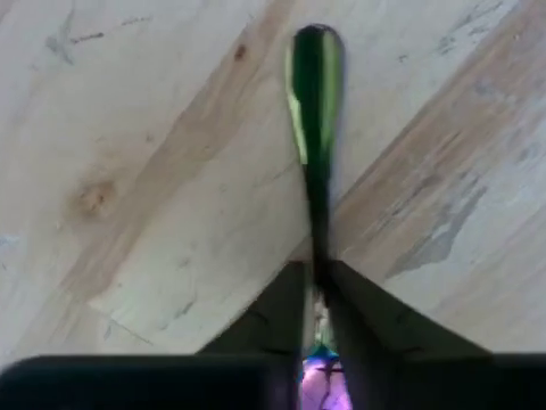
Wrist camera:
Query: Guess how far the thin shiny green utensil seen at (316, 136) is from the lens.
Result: 8.4 cm
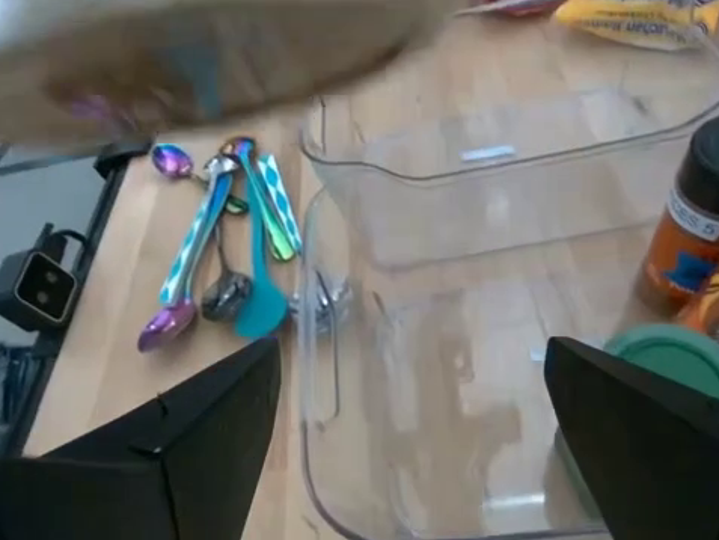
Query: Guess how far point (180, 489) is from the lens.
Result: 6.3 cm
